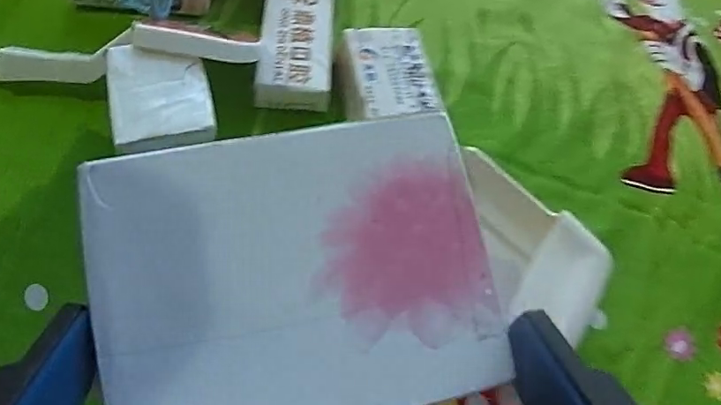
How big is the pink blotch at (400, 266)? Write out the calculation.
Actual span: about 3.7 cm
Edges: (377, 174), (419, 340)
Apparent span = sqrt((419 - 377)^2 + (340 - 174)^2) = 171 px
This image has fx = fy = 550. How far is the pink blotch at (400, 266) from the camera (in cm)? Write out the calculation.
Distance = focal length * actual span / apparent span = 550 * 3.7 / 171 = 11.9 cm
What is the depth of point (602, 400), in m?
0.08
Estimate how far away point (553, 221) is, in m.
0.20
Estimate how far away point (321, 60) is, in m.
0.22
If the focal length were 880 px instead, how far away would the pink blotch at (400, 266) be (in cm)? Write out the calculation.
Distance = focal length * actual span / apparent span = 880 * 3.7 / 171 = 19.0 cm
